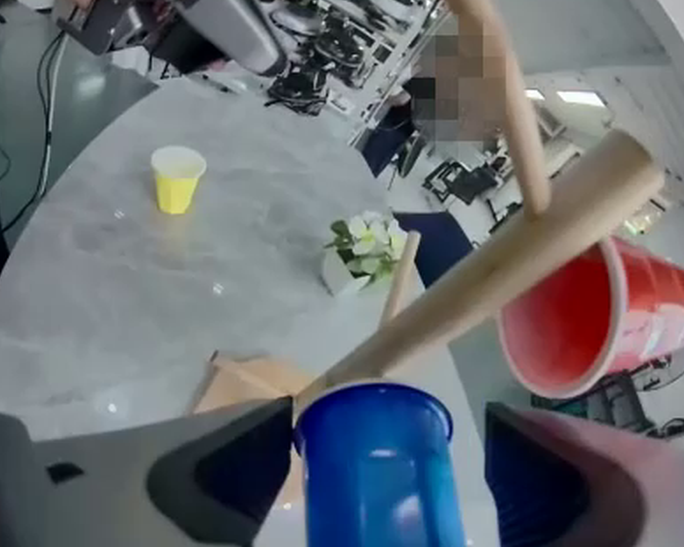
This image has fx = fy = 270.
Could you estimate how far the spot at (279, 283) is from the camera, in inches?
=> 16 inches.
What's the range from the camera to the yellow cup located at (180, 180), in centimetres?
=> 32 centimetres.
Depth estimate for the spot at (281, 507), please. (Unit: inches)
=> 9 inches.
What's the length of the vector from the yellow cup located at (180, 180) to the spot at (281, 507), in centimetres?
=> 39 centimetres.
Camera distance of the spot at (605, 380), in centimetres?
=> 166 centimetres.
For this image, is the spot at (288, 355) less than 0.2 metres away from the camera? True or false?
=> False.
